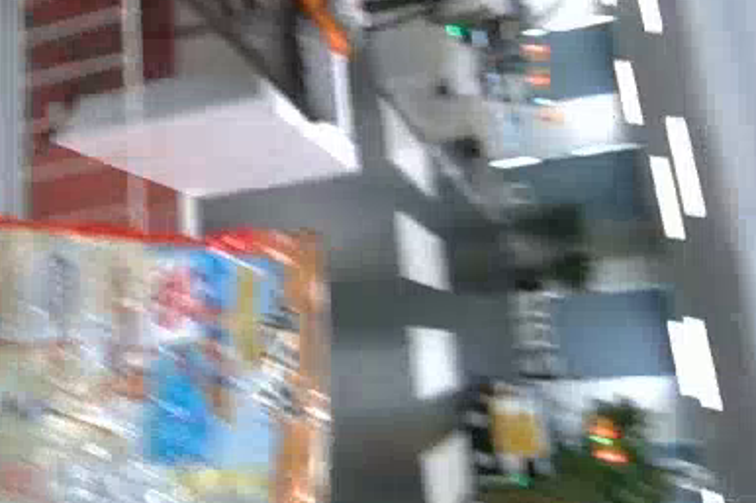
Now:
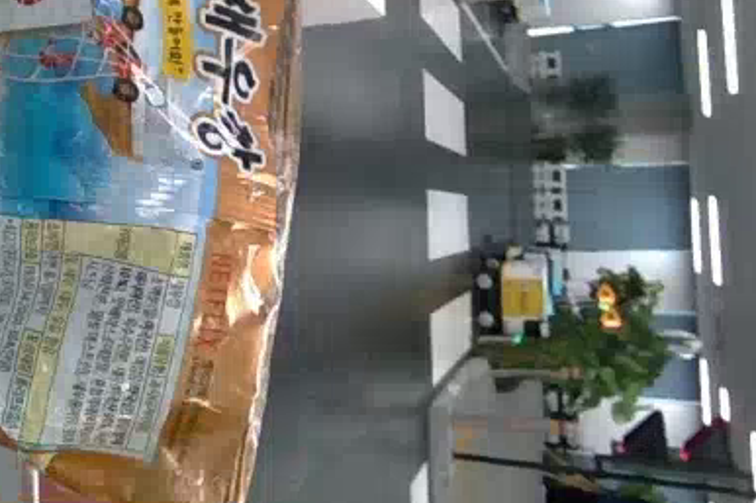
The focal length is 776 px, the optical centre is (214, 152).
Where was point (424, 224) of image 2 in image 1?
[413, 364]
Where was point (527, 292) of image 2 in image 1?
[520, 428]
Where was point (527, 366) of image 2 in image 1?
out of view
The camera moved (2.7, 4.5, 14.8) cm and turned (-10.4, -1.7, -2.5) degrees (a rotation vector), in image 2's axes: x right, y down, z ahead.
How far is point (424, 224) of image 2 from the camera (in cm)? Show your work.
In image 1: (413, 364)
Lens distortion: small
Without the rotation = (413, 364) rotated by (10.4, 1.7, 2.5) degrees = (425, 228)
Shift in y = 228 - 224 = 4 px, too small to triangulate
Estimated depth ~ 542.8 cm
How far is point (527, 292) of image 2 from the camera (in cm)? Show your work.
In image 1: (520, 428)
Lens distortion: small
Without the rotation = (520, 428) rotated by (10.4, 1.7, 2.5) degrees = (523, 293)
Shift in x = 523 - 527 = -4 px, too small to triangulate
Estimated depth ~ 699.0 cm
